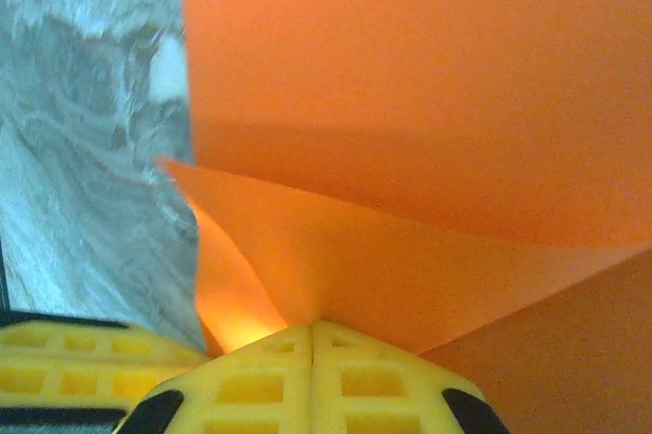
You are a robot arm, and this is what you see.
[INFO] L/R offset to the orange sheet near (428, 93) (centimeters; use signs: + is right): +1.8
